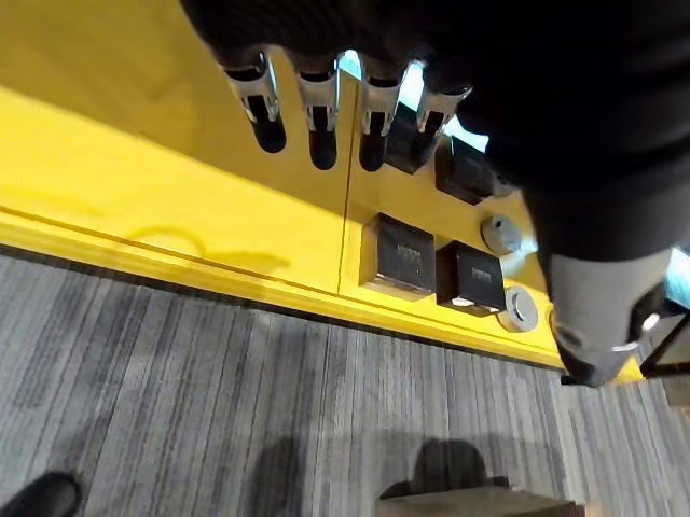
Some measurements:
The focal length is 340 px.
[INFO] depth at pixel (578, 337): 0.10 m
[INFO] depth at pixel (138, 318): 0.55 m
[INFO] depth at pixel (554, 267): 0.08 m
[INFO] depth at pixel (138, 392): 0.52 m
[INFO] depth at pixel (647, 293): 0.07 m
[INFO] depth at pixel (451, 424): 0.77 m
